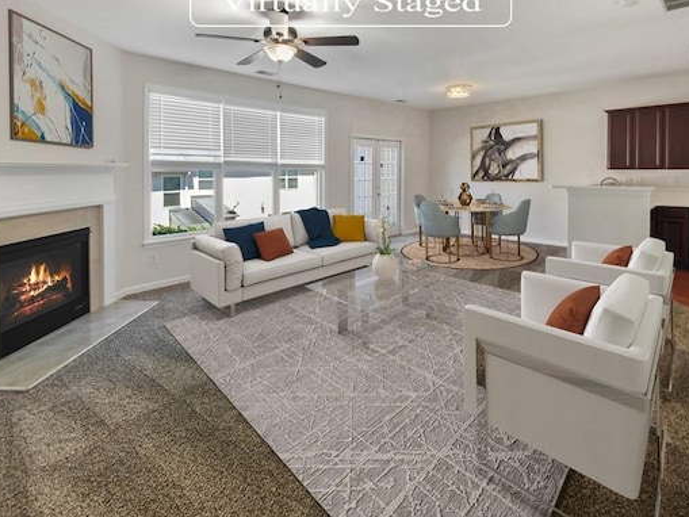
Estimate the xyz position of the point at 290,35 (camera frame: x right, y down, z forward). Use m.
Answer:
(-0.44, -1.83, 3.57)

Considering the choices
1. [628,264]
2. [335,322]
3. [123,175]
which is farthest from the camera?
[123,175]

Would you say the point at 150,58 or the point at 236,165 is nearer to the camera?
the point at 150,58

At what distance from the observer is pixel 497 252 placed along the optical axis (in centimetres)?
712

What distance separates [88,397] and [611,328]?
2.90 meters

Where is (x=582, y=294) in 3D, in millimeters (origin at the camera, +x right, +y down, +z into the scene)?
(1126, 171, 2004)

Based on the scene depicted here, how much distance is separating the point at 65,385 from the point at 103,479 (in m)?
1.19

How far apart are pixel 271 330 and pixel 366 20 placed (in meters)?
2.93

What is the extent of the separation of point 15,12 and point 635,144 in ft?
24.8

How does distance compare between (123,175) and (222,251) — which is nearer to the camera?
(222,251)

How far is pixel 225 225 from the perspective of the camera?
15.7ft

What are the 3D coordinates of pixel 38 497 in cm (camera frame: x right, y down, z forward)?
(-133, 104, 184)

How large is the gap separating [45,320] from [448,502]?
367 centimetres

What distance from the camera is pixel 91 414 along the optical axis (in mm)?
2484

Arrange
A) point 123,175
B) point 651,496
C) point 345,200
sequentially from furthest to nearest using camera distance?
point 345,200
point 123,175
point 651,496

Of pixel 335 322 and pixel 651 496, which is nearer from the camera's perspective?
pixel 651 496

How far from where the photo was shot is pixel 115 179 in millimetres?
4859

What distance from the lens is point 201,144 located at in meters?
5.65

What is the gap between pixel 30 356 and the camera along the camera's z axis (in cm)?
330

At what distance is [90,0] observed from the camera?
11.5 ft

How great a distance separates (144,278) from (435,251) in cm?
456

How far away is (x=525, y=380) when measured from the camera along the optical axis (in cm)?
176

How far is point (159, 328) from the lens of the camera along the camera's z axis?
3929 mm
